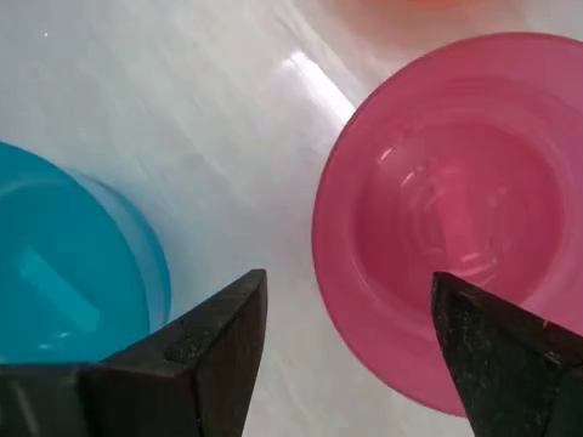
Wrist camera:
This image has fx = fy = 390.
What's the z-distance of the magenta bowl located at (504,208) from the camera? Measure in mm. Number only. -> 166
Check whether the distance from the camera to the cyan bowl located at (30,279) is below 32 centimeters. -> Yep
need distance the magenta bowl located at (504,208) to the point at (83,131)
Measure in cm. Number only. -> 18.9
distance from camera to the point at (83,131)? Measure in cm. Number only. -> 17.9
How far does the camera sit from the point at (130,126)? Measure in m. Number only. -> 0.178
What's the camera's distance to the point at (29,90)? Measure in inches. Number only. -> 7.0
